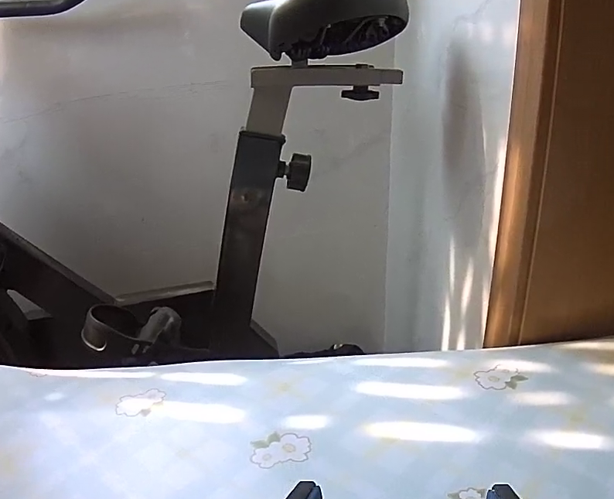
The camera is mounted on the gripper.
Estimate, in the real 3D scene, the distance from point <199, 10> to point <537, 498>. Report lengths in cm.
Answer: 95.4 centimeters
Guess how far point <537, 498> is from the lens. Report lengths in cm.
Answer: 33.8 centimeters
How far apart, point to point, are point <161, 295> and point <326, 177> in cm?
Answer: 41.4 centimeters
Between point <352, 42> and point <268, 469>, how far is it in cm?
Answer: 57.2 centimeters
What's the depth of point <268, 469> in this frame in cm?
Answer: 38.7 centimeters
